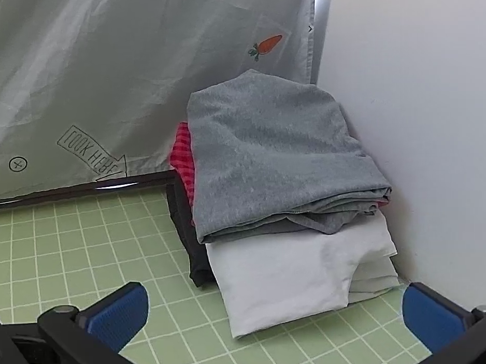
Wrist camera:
For the white garment @ (291, 274), is its width over 0.071 meters? Yes.
Tell me the distance between the camera and the grey garment @ (276, 155). I need it in meters. 0.482 meters.
